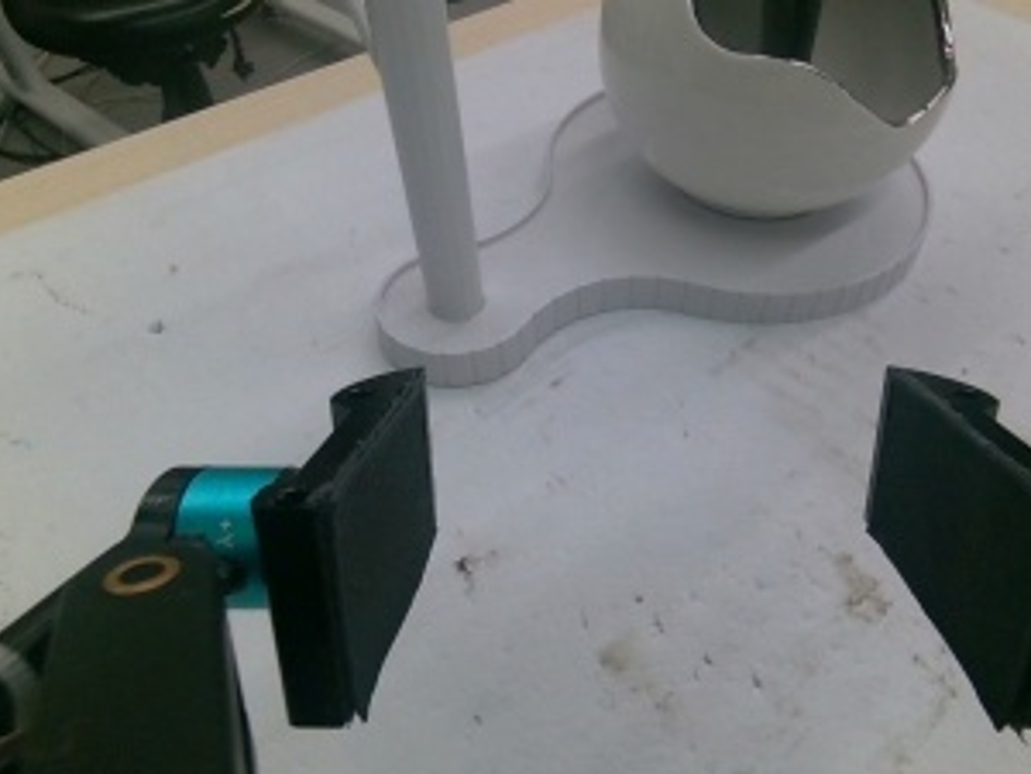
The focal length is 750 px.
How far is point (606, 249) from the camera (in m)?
0.291
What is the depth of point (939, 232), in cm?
32.8
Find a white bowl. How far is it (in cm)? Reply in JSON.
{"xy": [771, 122], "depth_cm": 24.4}
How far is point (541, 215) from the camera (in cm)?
30.5
